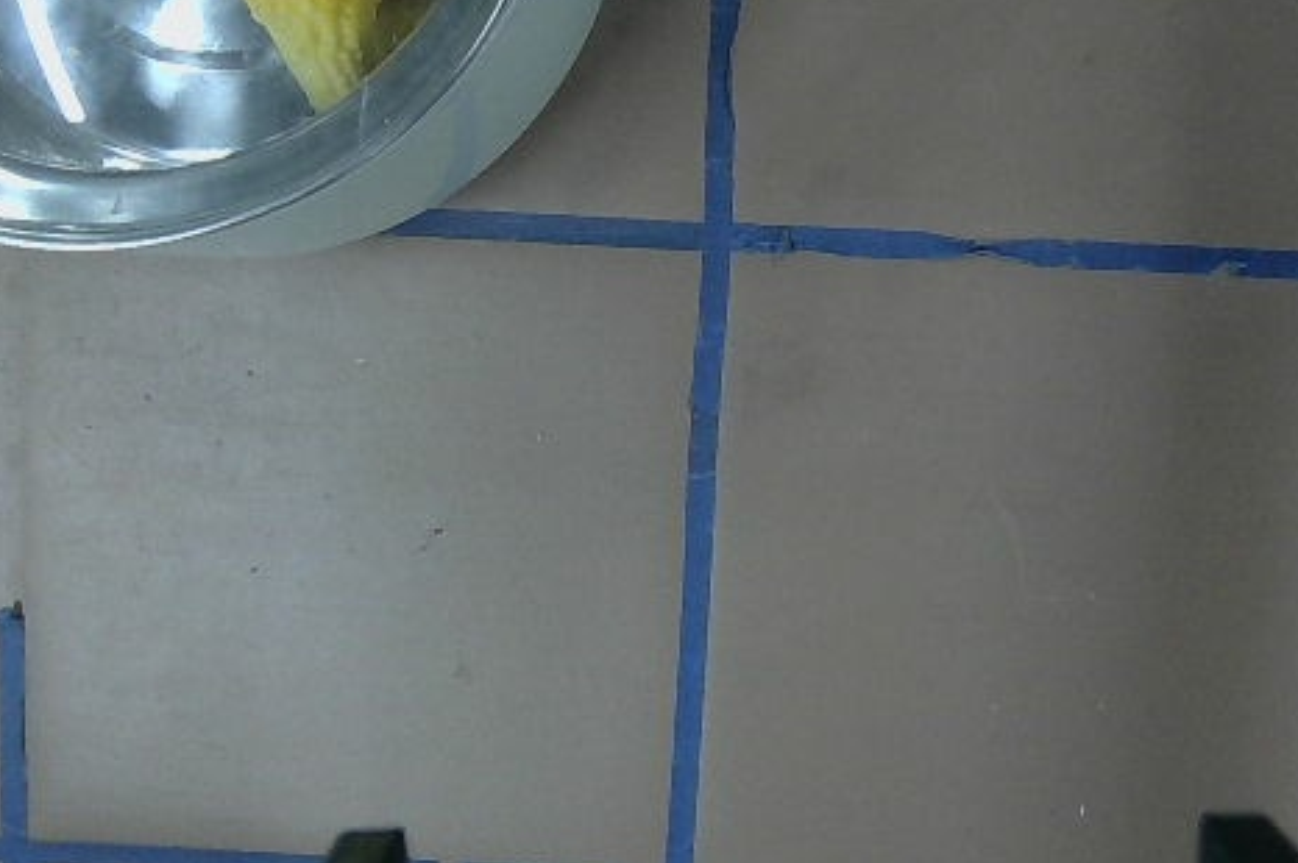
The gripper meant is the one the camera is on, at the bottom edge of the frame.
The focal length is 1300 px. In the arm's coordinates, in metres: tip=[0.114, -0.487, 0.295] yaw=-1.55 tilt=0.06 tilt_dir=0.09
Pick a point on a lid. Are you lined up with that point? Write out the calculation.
Lid: at (40, 62)
Where the gripper would land: (739, 496)
Offset right in the image ≈ -0.212 m
Offset up in the image ≈ 0.146 m
Image right, in the arm's axes = (cos(yaw), sin(yaw)) = (cos(-1.55), sin(-1.55)) = (0.021, -1.000)
Image up, in the arm's axes = (-sin(yaw), cos(yaw)) = (1.000, 0.021)
Move = offset right × image right + offset up × image up = -0.212 × (0.021, -1.000) + 0.146 × (1.000, 0.021) = (0.142, 0.215) m
New position = tip + move = (0.114, -0.487) + (0.142, 0.215) = (0.256, -0.272) m
Length of the move = √(0.142² + 0.215²) = 0.258 m
Lined up (within 0.02 m)? 0.258 ≥ 0.02, so no
